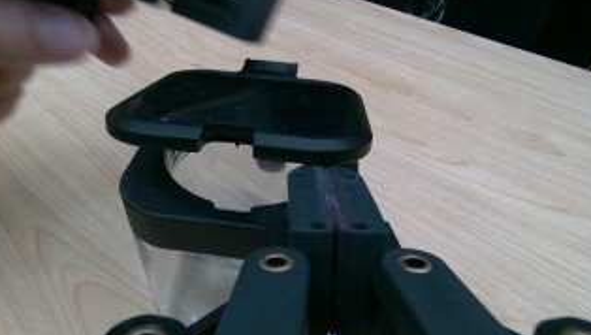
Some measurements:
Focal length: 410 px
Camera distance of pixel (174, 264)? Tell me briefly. About 11.3 centimeters.
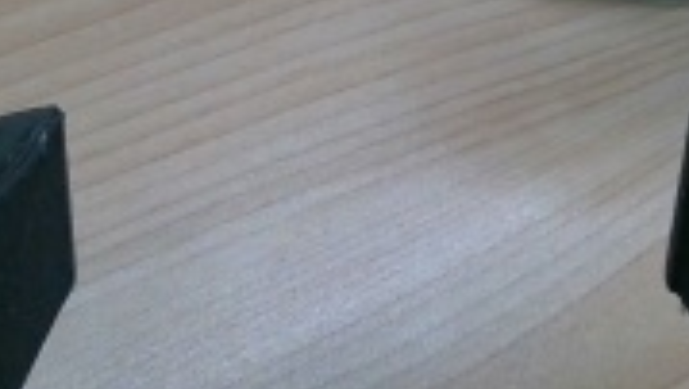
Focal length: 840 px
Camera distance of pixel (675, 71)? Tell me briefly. About 20.3 centimeters.
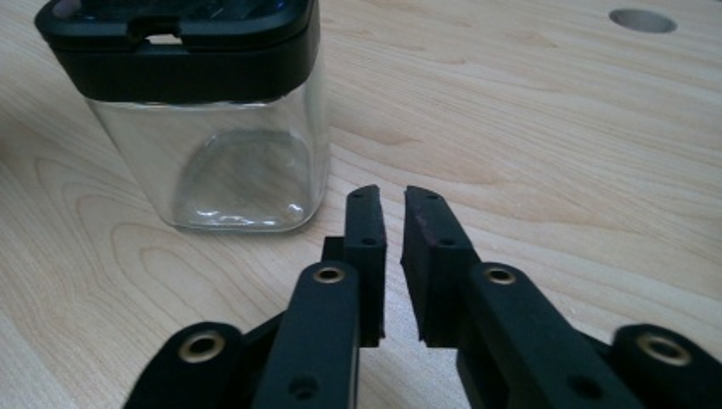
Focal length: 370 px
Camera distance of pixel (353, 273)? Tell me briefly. About 7.2 centimeters.
